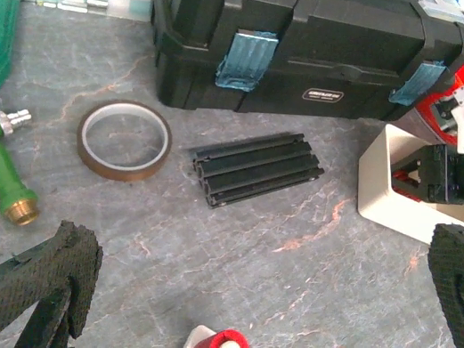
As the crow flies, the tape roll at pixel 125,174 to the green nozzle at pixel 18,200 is 8.8 cm.
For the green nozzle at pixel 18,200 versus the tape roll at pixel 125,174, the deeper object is the tape roll.
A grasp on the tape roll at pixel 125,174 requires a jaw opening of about 9.0 cm.
